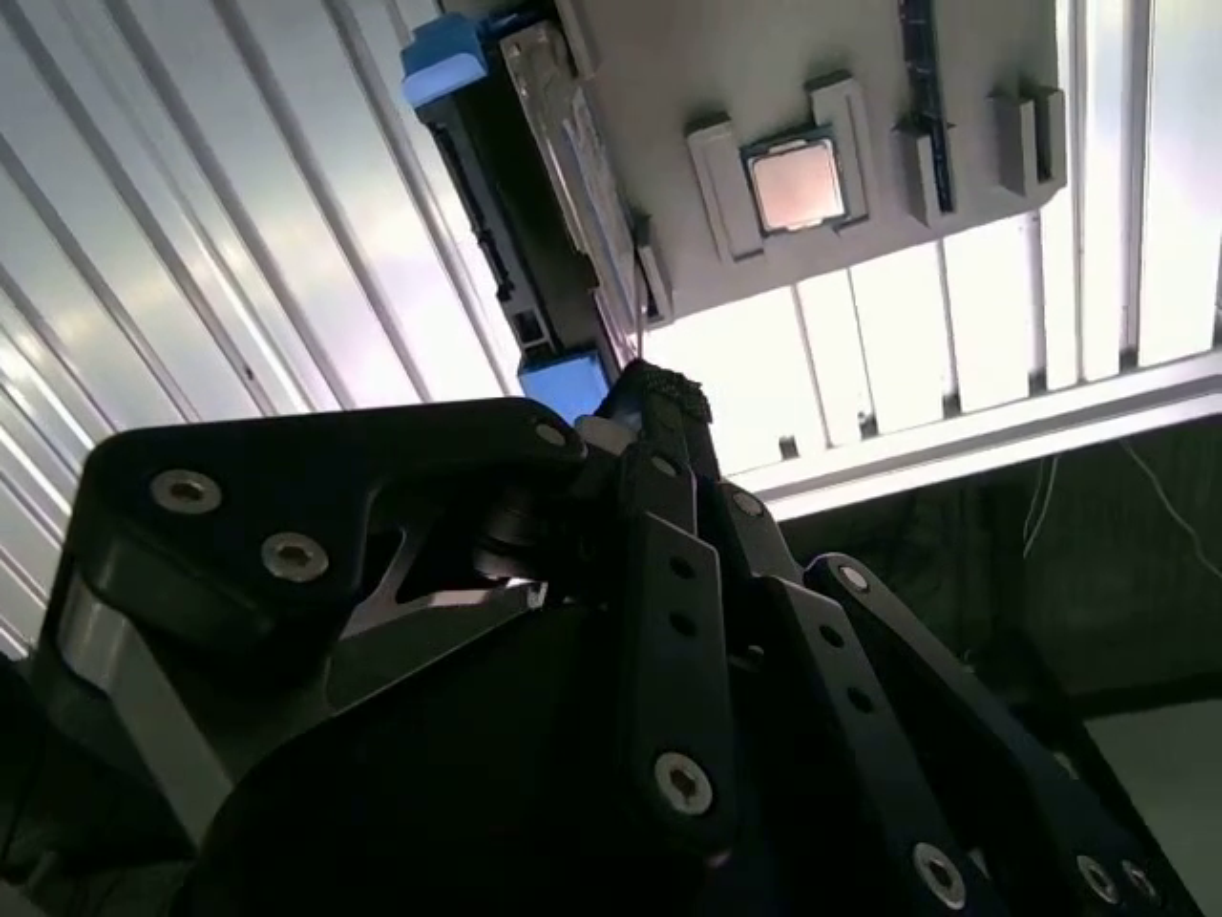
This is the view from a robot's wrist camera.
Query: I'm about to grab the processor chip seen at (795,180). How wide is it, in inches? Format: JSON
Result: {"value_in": 1.2}
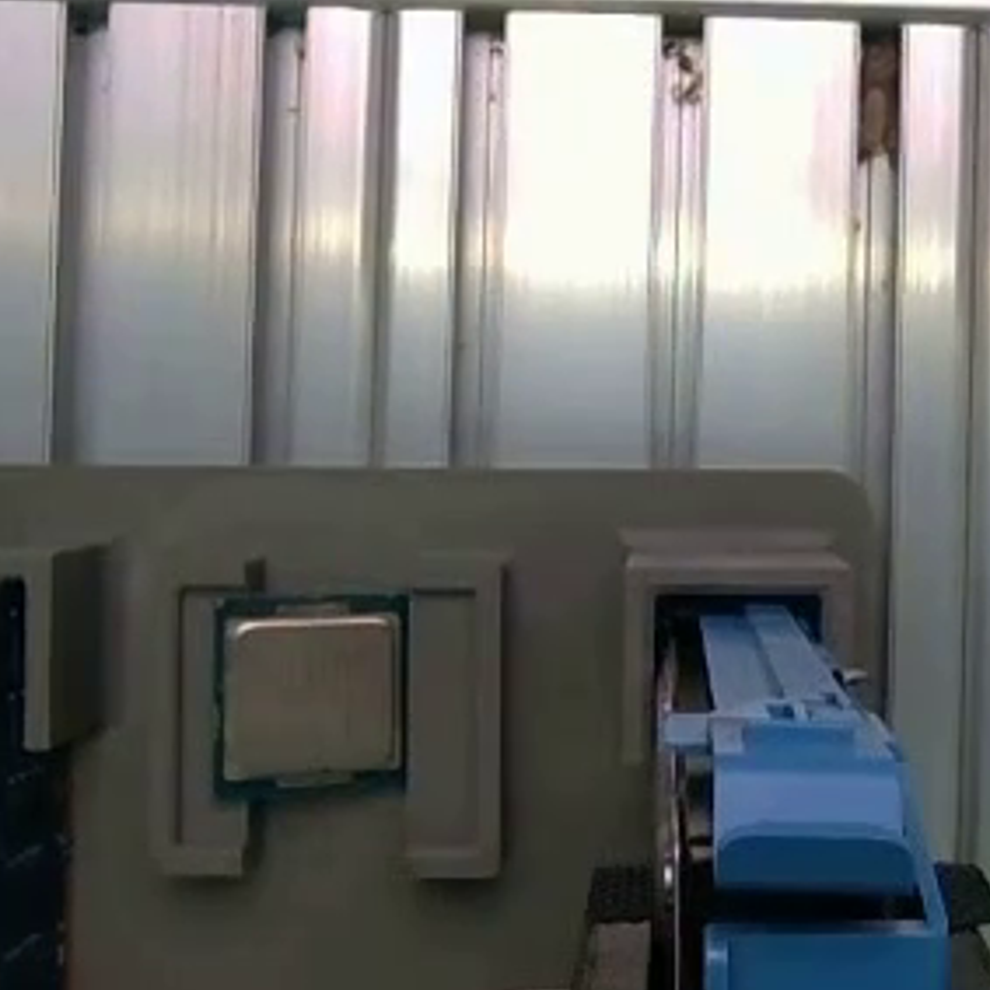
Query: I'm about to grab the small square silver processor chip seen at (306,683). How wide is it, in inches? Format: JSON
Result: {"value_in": 1.2}
